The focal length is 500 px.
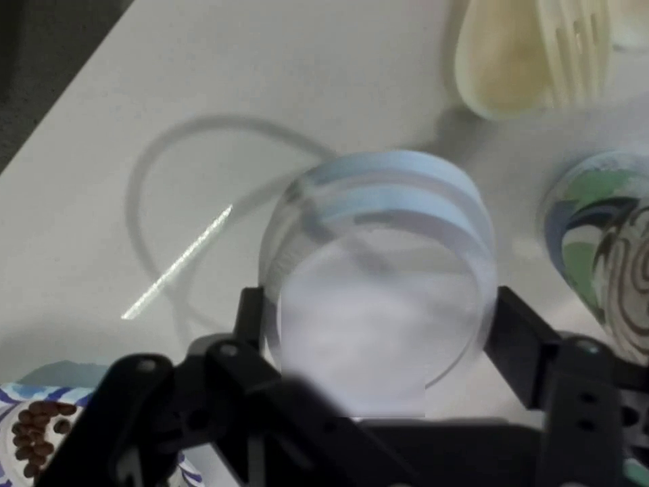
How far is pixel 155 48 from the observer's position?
0.658 feet

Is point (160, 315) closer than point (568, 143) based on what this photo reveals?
No

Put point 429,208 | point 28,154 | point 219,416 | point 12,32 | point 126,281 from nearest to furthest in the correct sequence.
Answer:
point 219,416
point 429,208
point 28,154
point 126,281
point 12,32

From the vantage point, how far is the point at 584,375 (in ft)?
0.361

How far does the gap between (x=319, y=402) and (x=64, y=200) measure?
18.2 cm

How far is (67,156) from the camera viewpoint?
21.5 cm

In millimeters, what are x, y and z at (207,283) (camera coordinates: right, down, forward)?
(-58, 19, 239)

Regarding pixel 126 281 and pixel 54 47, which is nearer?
pixel 126 281

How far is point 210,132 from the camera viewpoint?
21.4 centimetres

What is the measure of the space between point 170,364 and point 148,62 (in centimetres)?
13.9

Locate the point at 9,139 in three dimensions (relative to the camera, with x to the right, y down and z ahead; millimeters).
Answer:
(-737, -243, 1106)

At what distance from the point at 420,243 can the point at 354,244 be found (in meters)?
0.019

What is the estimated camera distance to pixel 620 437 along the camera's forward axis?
0.287 ft

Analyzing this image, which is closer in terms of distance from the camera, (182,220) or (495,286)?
(495,286)

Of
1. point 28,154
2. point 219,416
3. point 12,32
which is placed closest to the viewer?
point 219,416

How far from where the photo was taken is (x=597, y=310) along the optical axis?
193 mm

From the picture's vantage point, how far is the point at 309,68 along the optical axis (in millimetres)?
206

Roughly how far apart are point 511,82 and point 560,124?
0.034m

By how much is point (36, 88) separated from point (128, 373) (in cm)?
119.2

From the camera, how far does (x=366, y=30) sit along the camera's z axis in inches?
7.93

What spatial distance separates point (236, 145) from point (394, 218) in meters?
0.103

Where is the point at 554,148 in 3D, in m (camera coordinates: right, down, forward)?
(0.098, -0.041, 0.222)

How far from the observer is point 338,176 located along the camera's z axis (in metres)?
0.150
